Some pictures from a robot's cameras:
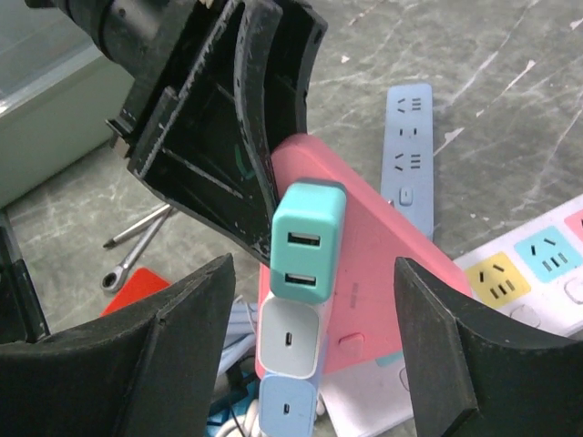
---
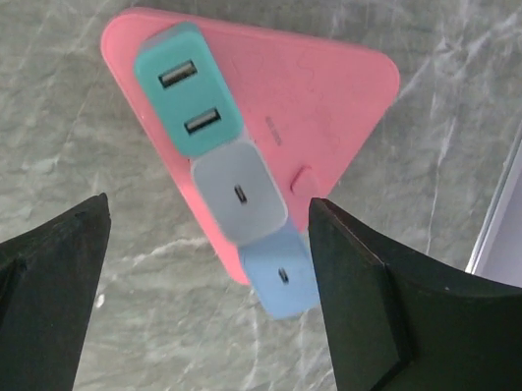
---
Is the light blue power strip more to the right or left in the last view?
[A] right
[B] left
[B]
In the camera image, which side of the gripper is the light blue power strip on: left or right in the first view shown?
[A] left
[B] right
[B]
